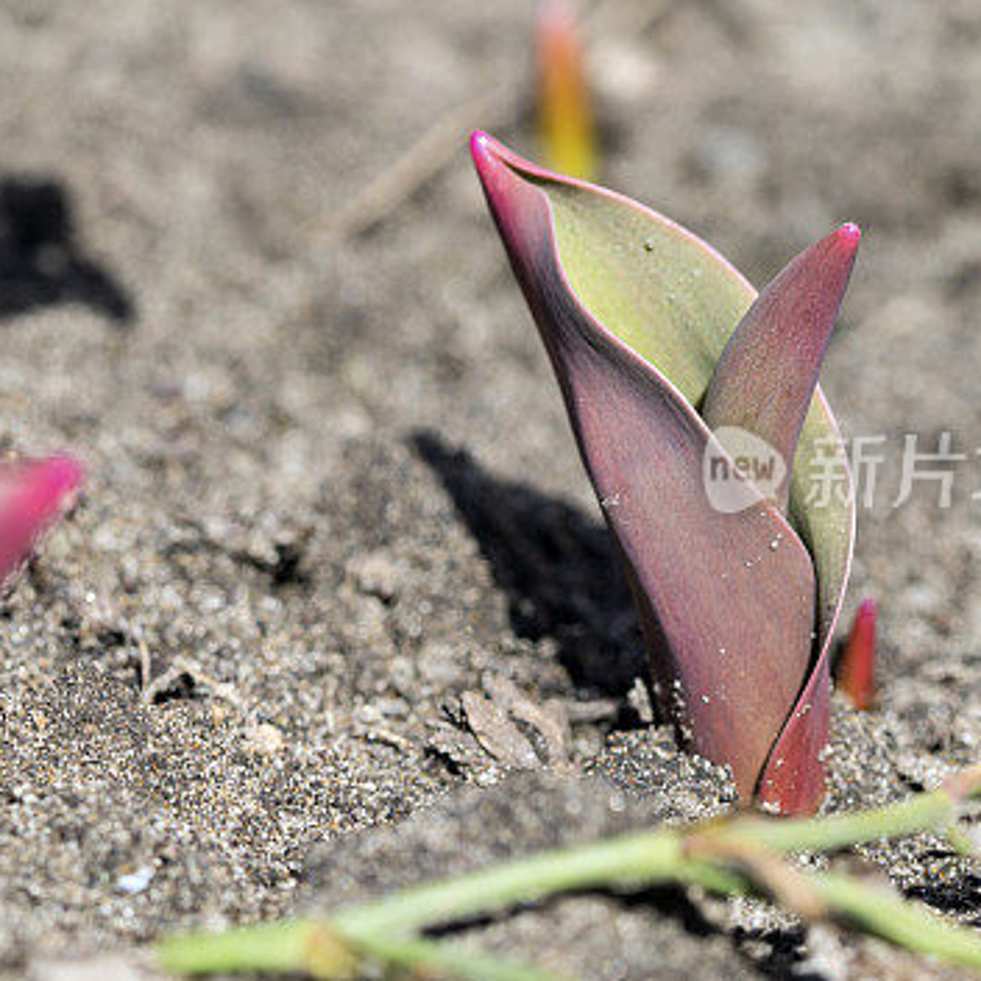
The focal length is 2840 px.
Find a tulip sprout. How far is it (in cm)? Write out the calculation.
Location: (700, 458)
Edge pixels: (606, 190), (817, 804)
Apparent size = √((817 - 606)² + (804 - 190)²) = 649 px
Real size ≈ 7.0 cm
Distance = focal length · real size / apparent size = 2840 · 7.0 / 649 = 30.6 cm
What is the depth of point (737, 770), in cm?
32.4
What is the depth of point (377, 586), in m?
0.367
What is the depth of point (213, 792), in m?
0.328
